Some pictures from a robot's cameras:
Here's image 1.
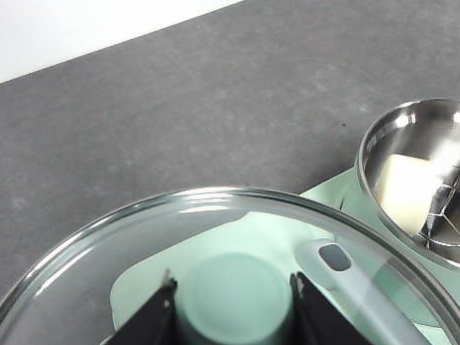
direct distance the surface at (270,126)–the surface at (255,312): 45.2 cm.
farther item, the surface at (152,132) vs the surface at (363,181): The surface at (152,132).
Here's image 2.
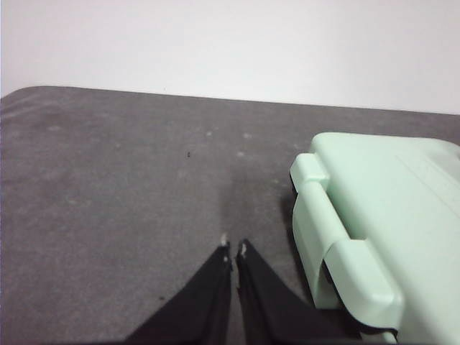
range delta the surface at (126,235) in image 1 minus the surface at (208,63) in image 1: -44.8 cm.
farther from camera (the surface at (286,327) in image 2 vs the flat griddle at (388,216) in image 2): The flat griddle at (388,216) in image 2.
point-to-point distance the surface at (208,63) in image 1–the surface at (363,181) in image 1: 35.7 cm.
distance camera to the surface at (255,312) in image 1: 10.2 cm.
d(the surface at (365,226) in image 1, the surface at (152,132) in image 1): 39.6 cm.
